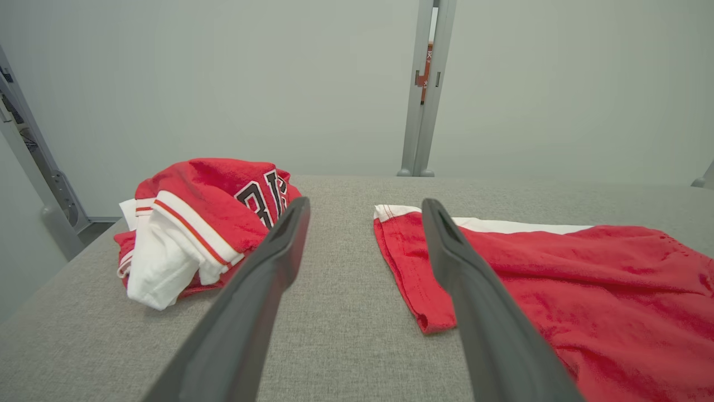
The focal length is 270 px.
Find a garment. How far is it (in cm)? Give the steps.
Location: (212, 202)
Edge pixels: (129, 297), (243, 161)
Size in pixels = √((243 − 129)² + (297 − 161)²) = 177 px
Physical size ≈ 13.5 cm
Depth = focal length × physical size / size in pixels = 270 × 13.5 / 177 = 20.6 cm
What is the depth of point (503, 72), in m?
0.656
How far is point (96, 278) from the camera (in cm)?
25.8
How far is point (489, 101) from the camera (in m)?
0.691
